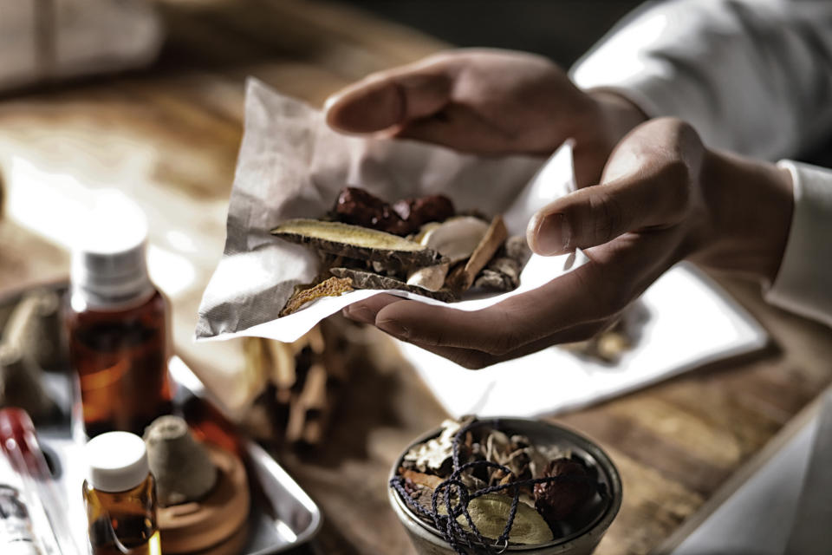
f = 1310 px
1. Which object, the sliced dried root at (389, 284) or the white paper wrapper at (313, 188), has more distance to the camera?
the white paper wrapper
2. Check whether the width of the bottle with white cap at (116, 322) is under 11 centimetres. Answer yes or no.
yes
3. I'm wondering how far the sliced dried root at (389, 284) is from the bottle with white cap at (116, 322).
15 centimetres
